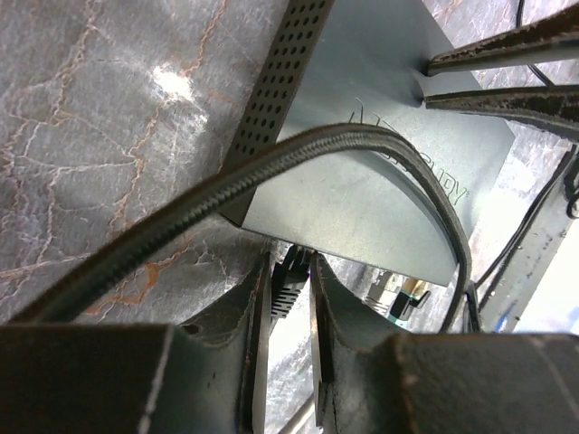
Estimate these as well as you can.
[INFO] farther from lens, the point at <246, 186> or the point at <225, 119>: the point at <225, 119>
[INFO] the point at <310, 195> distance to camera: 12 cm
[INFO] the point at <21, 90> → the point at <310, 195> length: 9 cm
